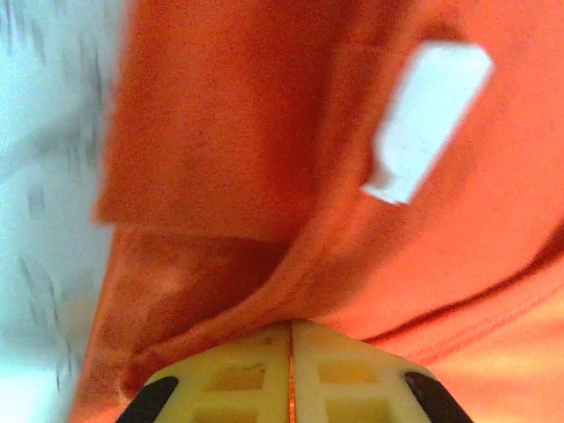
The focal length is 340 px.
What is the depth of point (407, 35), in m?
0.066
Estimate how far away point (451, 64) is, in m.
0.070
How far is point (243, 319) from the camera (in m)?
0.079
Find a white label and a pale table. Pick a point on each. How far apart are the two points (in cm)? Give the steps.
White label: pixel (430, 119), depth ≈ 7.4 cm
Pale table: pixel (44, 194), depth ≈ 7.0 cm
Offset in the image plane ≈ 8.3 cm
Depth offset = 7.4 - 7.0 = 0.4 cm
Distance = √(offset in the image plane² + depth offset²) = √(8.3² + 0.4²) = 8.3 cm
